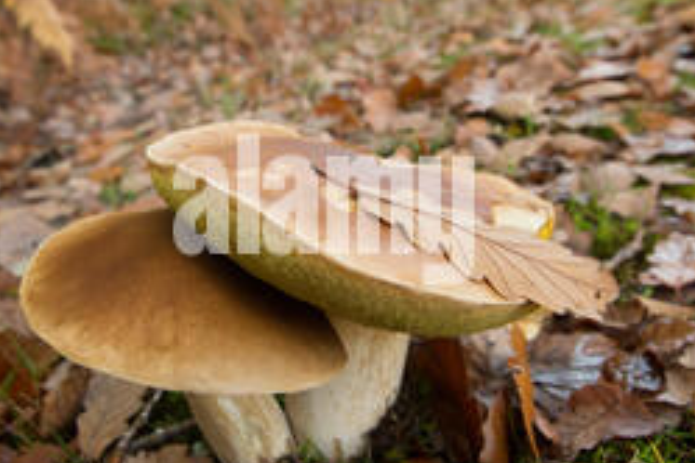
End to end, the brown mushroom cap at pixel (327,269) spans about 4.9 inches.
The distance from the camera to the brown mushroom cap at pixel (327,269) is 7.5 inches.
